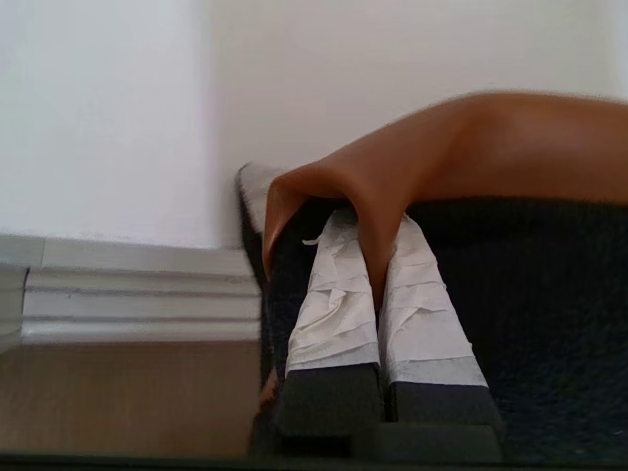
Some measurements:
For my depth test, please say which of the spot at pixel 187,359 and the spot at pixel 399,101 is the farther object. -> The spot at pixel 187,359
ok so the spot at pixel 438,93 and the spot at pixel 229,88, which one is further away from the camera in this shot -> The spot at pixel 438,93
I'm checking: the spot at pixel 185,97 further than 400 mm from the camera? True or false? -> False
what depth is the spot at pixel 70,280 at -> 606 mm
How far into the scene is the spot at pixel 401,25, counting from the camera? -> 322 mm
